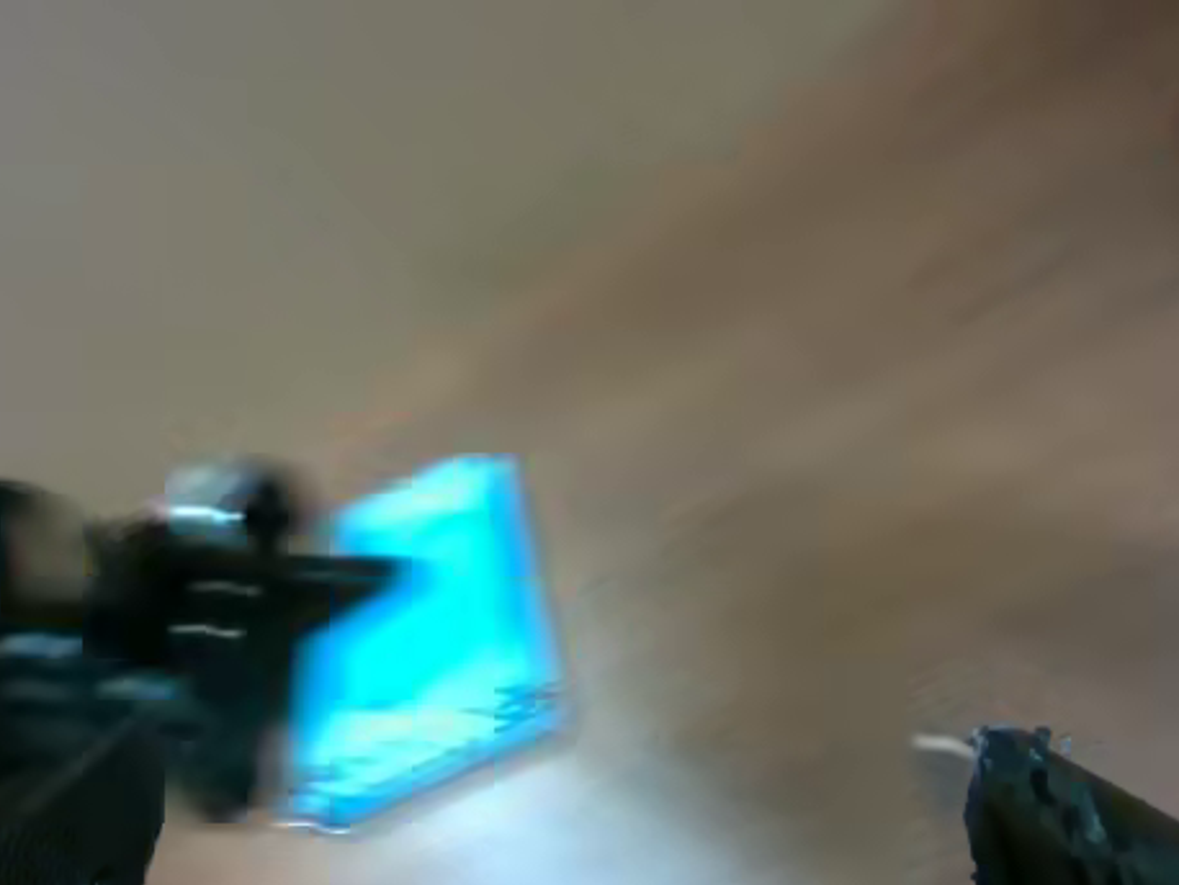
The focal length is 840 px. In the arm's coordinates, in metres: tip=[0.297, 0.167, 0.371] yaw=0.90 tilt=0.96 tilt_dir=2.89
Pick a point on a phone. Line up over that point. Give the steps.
Phone: pixel (428, 641)
Spot straight below the gripper: (977, 812)
Offset right in the image ≈ -0.119 m
Offset up in the image ≈ 0.046 m
Image right, in the arm's axes = (cos(yaw), sin(yaw)) = (cos(0.90), sin(0.90)) = (0.622, 0.783)
Image up, in the arm's axes = (-sin(yaw), cos(yaw)) = (-0.783, 0.622)
Move = offset right * image right + offset up * image up = -0.119 * (0.622, 0.783) + 0.046 * (-0.783, 0.622) = (-0.110, -0.065) m
New position = tip + move = (0.297, 0.167) + (-0.110, -0.065) = (0.187, 0.102) m
Distance to move = sqrt((-0.110)^2 + (-0.065)^2) = 0.128 m
Lined up to begin with (within 0.02 m)? 0.128 >= 0.02, so no
